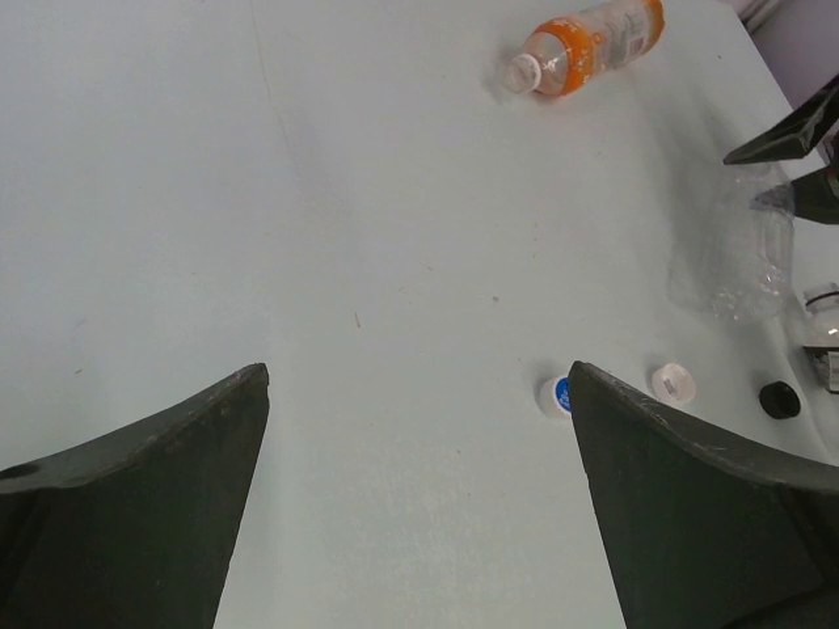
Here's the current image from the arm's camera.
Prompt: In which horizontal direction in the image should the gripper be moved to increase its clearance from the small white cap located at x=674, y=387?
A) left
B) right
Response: A

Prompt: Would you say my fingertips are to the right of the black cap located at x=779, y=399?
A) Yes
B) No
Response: B

